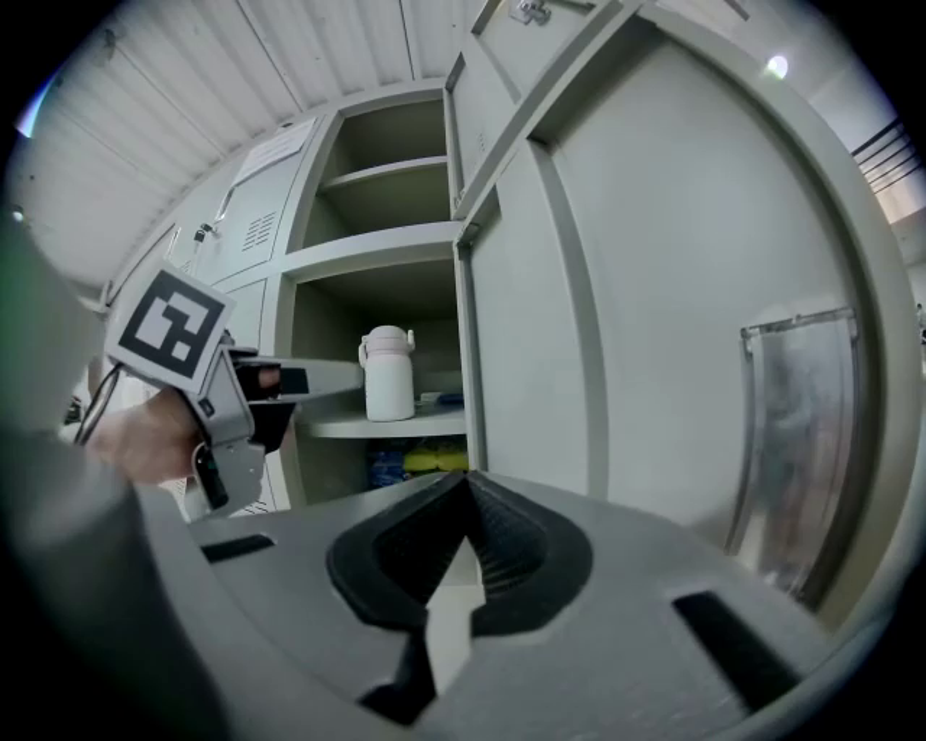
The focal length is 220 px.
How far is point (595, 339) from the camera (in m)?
0.093
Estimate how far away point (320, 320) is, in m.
0.363
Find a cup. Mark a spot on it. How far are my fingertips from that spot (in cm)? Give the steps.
Where the fingertips would meet: at (451, 468), depth ≈ 10.7 cm
Cup: at (387, 374), depth ≈ 28.6 cm
Ahead = object depth - fingertip depth = 28.6 - 10.7 = 17.9 cm
Right of the fingertips ≈ -9.9 cm
Down from the fingertips ≈ -4.1 cm
Straight-line distance = √(ahead² + right² + down²) = √(17.9² + (-9.9)² + (-4.1)²) = 20.9 cm
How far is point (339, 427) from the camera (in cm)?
27.0
